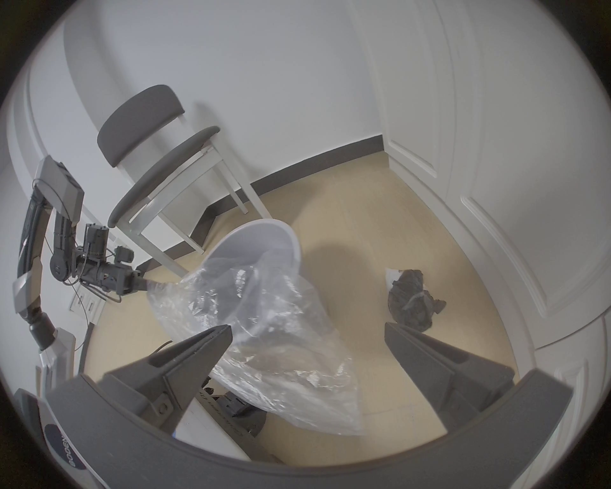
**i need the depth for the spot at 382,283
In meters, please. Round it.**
0.39 m.

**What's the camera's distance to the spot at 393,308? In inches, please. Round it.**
Around 10 in.

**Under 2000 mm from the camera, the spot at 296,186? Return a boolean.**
true

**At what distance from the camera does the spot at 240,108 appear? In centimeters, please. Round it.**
Looks like 60 cm.

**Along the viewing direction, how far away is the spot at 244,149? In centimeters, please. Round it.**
75 cm or so.

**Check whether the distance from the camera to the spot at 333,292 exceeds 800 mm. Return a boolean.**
false

